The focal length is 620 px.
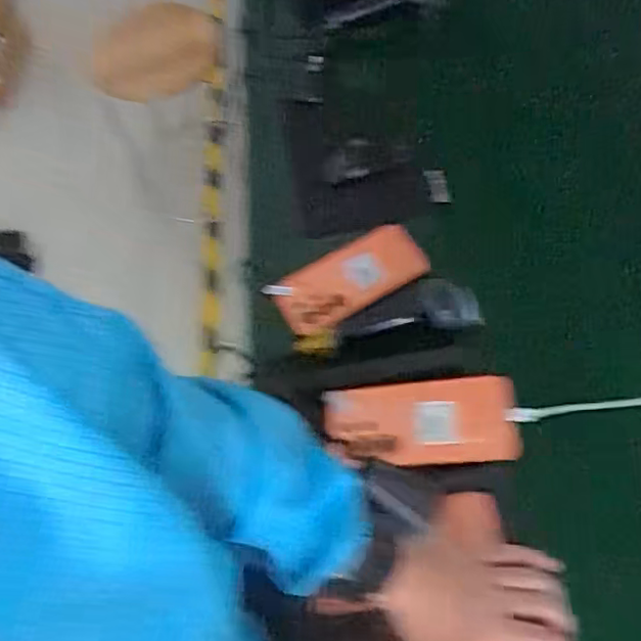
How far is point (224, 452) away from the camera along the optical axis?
396mm

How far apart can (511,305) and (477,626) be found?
450 millimetres

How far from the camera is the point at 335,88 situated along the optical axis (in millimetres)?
843

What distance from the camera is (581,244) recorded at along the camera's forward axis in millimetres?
768

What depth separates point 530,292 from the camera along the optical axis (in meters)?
0.831

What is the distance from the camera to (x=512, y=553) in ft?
1.716

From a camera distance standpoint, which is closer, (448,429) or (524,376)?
(448,429)

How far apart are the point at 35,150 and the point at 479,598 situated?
1.711 metres

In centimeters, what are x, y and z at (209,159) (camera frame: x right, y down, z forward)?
(-30.5, -44.7, 171.1)

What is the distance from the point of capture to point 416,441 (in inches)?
23.20

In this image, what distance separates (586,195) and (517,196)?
8.1 centimetres

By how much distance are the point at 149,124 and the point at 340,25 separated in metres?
0.962

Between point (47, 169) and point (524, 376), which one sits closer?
point (524, 376)

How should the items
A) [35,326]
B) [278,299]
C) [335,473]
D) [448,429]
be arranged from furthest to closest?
1. [278,299]
2. [448,429]
3. [335,473]
4. [35,326]

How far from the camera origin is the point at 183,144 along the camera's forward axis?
67.65 inches

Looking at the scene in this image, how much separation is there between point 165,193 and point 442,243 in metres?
1.127

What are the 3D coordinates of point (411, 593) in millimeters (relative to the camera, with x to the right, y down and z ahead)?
(76, 223, 528)

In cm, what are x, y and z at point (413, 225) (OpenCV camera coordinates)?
(12.3, -12.6, 80.6)

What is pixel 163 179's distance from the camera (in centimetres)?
174.4

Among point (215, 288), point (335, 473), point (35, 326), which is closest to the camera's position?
point (35, 326)

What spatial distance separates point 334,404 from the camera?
24.23 inches

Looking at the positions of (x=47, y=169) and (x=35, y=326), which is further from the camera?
(x=47, y=169)

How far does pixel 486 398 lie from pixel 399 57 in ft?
1.612
